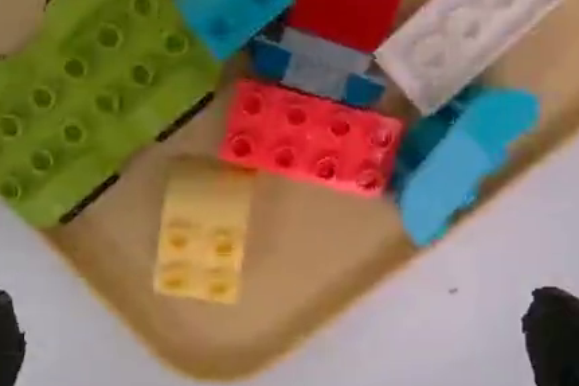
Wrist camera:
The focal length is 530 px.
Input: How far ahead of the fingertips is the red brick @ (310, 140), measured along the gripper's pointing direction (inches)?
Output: 4.1 inches along the approach axis.
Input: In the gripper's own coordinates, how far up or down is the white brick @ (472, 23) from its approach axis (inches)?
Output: The TCP, moving up or down in the tool frame to center on the white brick @ (472, 23), needs to go 1.0 inches up.
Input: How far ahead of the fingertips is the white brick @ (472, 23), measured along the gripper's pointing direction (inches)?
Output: 4.4 inches along the approach axis.
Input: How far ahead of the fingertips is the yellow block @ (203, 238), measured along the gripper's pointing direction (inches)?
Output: 3.4 inches along the approach axis.
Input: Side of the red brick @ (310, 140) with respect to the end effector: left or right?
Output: Right.
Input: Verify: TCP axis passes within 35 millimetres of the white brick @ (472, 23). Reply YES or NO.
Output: NO
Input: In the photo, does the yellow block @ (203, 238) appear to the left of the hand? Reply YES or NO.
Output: YES
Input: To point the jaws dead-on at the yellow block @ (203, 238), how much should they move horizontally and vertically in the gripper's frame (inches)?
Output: It's 1.0 inches to the left and 2.0 inches down in the gripper's frame.
